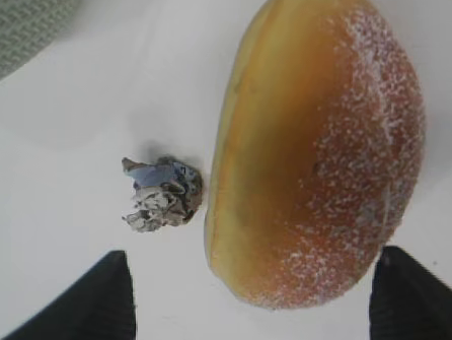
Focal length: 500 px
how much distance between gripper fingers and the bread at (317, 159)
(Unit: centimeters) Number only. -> 3.2
